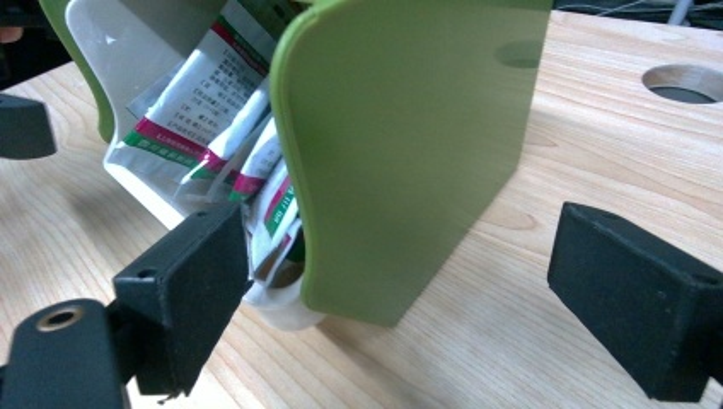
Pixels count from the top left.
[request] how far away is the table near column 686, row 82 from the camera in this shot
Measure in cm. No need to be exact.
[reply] about 26 centimeters
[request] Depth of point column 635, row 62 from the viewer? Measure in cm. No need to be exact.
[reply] about 27 centimeters
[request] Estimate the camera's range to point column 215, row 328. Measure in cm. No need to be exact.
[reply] about 8 centimeters
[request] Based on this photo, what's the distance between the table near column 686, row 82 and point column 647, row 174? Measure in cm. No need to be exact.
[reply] about 13 centimeters
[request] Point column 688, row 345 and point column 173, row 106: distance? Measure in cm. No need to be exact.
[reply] about 17 centimeters
